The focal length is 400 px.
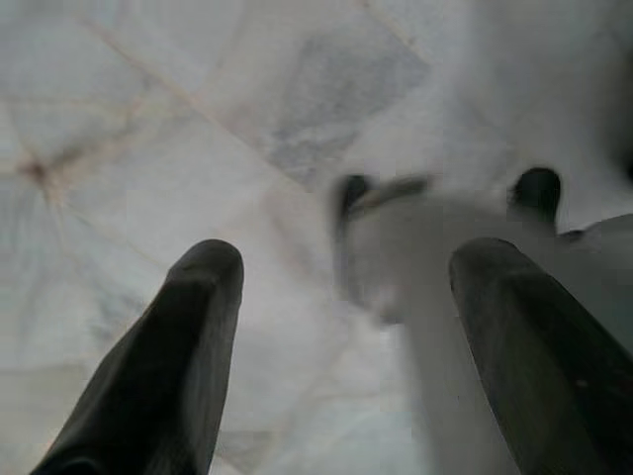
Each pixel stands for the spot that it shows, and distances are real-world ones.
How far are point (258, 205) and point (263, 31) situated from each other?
9.17 inches

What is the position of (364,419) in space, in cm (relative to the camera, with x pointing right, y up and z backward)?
(6.9, -30.0, -65.3)

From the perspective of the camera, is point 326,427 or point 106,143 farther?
point 326,427

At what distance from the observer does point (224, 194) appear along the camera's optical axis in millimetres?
577

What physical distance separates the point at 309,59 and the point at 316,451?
1.994 ft

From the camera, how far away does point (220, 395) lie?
0.08m

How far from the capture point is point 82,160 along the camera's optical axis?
0.57 meters

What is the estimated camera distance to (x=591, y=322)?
6.8 cm

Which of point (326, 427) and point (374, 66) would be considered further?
point (326, 427)

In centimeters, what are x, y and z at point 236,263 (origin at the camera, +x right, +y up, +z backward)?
(-2.0, -0.7, -9.4)

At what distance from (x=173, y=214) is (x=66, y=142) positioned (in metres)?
0.18

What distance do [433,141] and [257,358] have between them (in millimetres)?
419

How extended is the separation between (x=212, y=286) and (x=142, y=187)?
22.00 inches

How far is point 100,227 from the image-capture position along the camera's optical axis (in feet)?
1.93

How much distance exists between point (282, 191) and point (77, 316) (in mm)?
375

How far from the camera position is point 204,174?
0.57 metres

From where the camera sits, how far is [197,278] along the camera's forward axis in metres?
0.08

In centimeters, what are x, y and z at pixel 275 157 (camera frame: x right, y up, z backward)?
(-6.5, 10.9, -56.8)

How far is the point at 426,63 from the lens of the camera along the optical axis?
0.54 metres

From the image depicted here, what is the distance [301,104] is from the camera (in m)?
0.55

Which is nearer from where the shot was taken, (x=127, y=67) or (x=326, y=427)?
(x=127, y=67)
